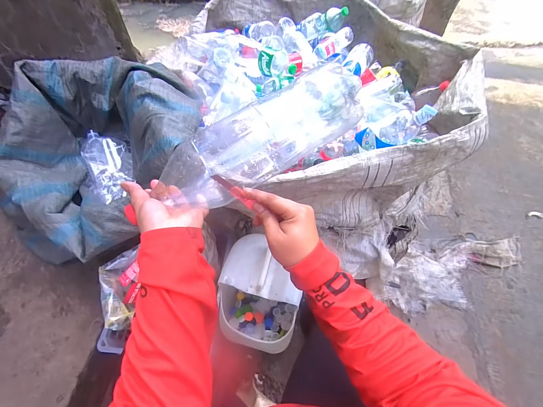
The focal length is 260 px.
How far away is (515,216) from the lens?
133.6 cm

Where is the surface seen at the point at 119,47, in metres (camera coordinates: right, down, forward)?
(-0.744, -0.761, 1.247)

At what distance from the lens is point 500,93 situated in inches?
71.28

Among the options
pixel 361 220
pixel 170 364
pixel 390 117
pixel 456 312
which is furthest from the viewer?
pixel 456 312

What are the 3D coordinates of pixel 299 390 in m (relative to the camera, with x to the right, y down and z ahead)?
(0.053, 0.351, 0.480)

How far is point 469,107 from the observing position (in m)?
0.66

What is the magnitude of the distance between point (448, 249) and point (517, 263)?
0.988 feet

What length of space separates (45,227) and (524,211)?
2008 mm

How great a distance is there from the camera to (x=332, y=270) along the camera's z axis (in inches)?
11.81

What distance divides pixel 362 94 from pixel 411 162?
15.96 inches

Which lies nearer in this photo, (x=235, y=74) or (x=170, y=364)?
(x=170, y=364)

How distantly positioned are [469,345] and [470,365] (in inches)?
2.89

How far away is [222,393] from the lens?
847 mm

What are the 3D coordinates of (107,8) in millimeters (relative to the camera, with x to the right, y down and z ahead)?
(-717, -856, 1119)

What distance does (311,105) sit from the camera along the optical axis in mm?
379

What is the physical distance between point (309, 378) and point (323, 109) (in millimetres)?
475

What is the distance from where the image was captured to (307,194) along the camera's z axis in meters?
0.61

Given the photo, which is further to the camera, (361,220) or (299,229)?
(361,220)

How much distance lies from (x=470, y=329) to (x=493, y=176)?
36.80 inches

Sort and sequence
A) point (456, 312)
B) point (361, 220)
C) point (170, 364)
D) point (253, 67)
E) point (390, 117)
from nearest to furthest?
1. point (170, 364)
2. point (390, 117)
3. point (361, 220)
4. point (253, 67)
5. point (456, 312)

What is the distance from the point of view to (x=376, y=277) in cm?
105.8

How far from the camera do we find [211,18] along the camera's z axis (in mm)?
1156
